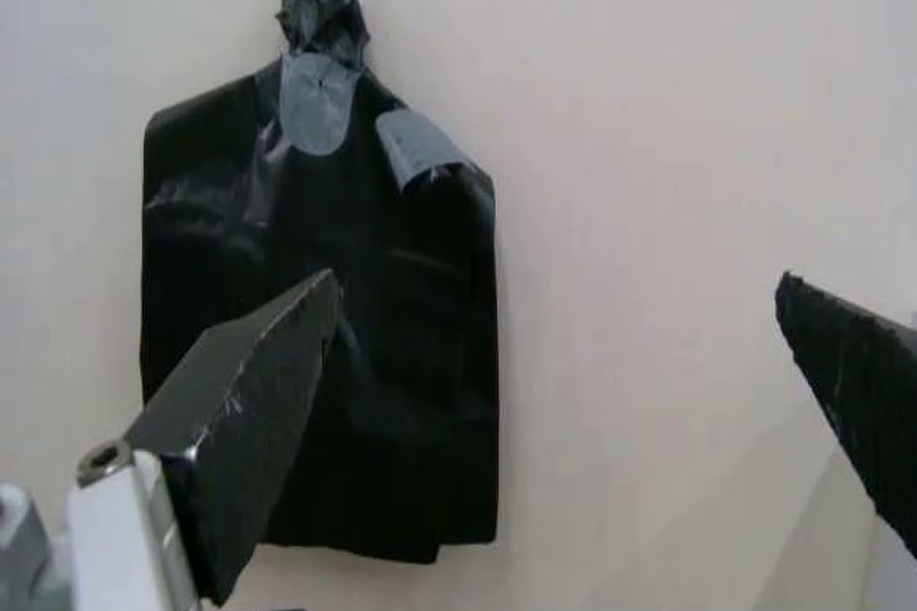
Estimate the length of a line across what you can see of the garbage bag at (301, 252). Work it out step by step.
True size ≈ 32.0 cm
Endpoints: (144, 252), (493, 252)
Size in the image = 493 - 144 = 349 px
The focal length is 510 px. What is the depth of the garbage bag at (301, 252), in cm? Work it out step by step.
Distance from the camera = focal length · true size / size in the image = 510 · 32.0 / 349 = 46.8 cm
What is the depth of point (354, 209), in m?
0.462
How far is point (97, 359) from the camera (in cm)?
55.9
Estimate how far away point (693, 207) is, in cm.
49.7
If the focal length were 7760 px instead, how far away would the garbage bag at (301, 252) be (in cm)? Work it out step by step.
Distance from the camera = focal length · true size / size in the image = 7760 · 32.0 / 349 = 711.5 cm
